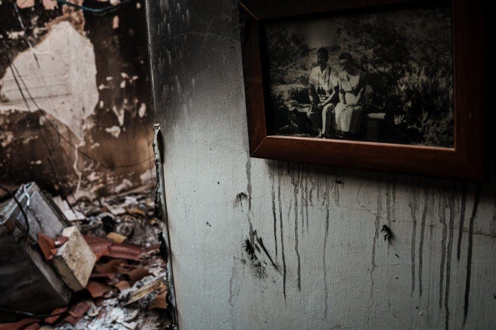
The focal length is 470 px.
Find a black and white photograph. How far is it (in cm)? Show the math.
Location: (364, 75)
Endpoints: (268, 77), (453, 74)
Apparent size = √((453 - 268)² + (77 - 74)²) = 185 px
Physical size ≈ 30.7 cm
Depth = focal length × physical size / apparent size = 470 × 30.7 / 185 = 78.0 cm
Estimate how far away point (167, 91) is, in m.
1.103
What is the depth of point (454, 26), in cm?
67.5
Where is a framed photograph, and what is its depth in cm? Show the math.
Location: (371, 72)
Endpoints: (244, 77), (483, 68)
Apparent size = √((483 - 244)² + (77 - 68)²) = 239 px
Physical size ≈ 39.3 cm
Depth = focal length × physical size / apparent size = 470 × 39.3 / 239 = 77.3 cm
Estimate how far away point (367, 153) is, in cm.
78.8
